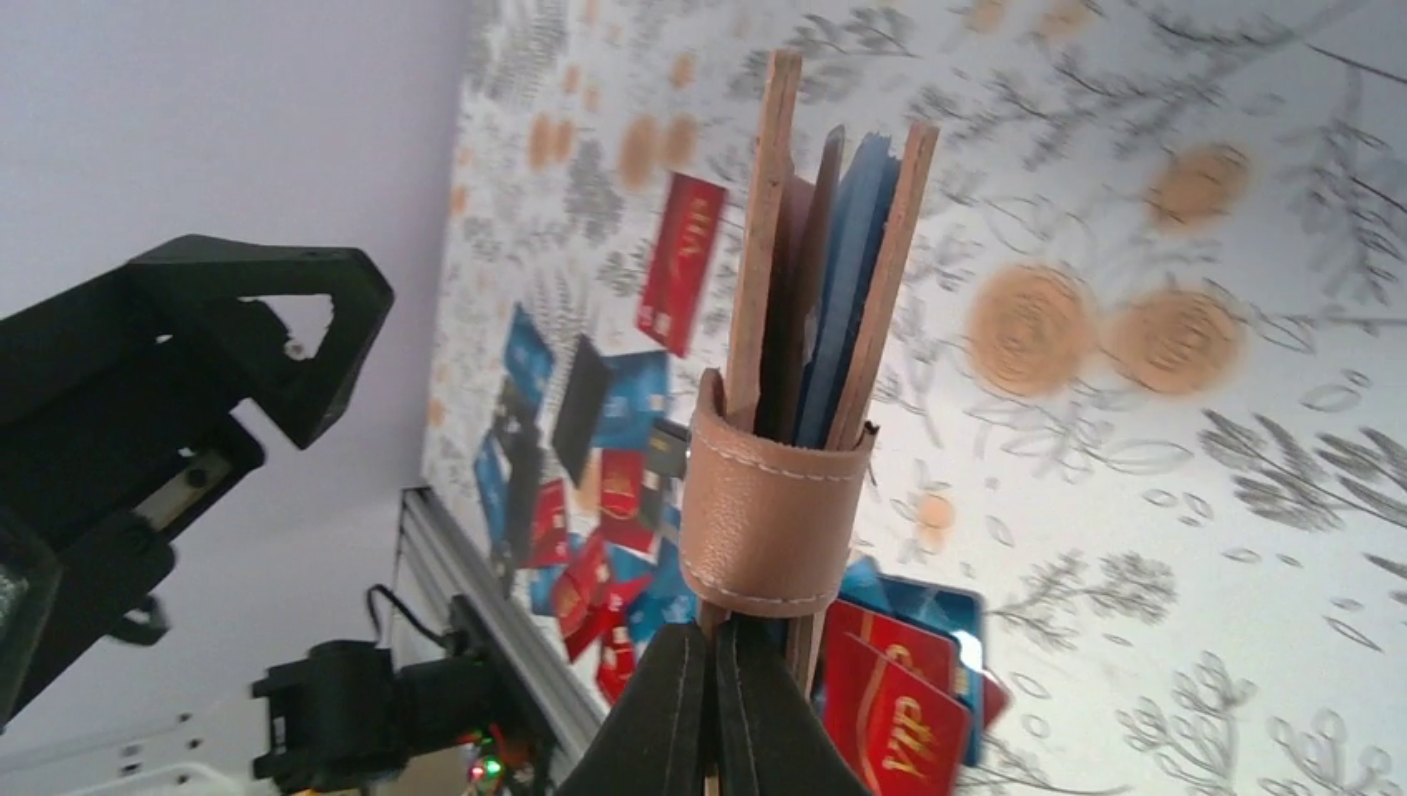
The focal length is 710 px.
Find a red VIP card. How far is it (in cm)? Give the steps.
Pixel: (696, 199)
Edges: (660, 341), (700, 181)
Size in pixels = √((700 - 660)² + (341 - 181)²) = 165 px
Physical size ≈ 8.4 cm
Distance = focal length × physical size / size in pixels = 710 × 8.4 / 165 = 36.1 cm
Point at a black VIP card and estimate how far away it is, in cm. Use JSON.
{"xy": [588, 382], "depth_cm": 44.0}
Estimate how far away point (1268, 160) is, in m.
0.17
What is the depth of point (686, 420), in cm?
35.6
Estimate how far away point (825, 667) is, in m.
0.27
